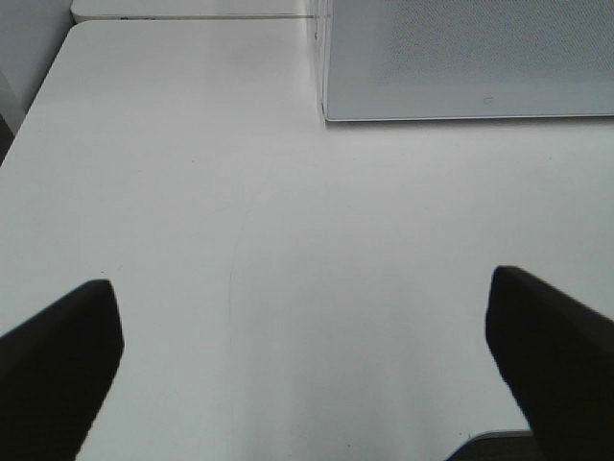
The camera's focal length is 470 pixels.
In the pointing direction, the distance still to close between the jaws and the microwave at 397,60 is 39.0 centimetres.
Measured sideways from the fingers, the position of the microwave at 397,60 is 9.7 centimetres right.
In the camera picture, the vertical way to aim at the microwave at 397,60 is up.
